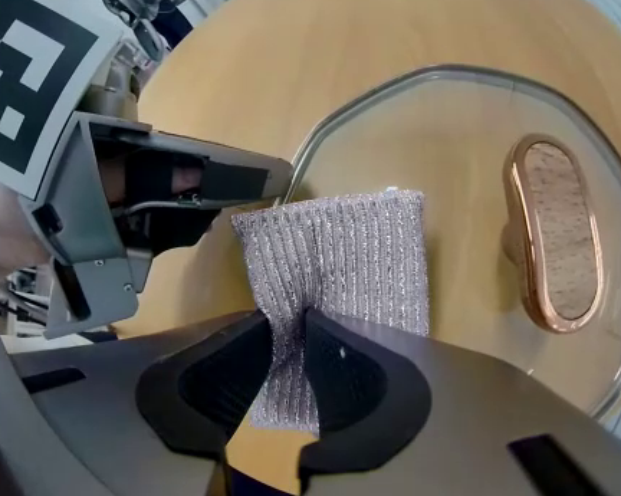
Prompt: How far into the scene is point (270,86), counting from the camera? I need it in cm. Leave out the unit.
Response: 20.6

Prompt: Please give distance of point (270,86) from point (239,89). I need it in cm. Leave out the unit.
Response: 5.5

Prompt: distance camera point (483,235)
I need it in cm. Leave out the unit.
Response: 12.2

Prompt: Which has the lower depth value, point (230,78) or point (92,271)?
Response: point (92,271)

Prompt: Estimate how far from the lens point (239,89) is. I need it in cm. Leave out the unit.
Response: 22.5

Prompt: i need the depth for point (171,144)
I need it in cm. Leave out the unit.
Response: 7.0

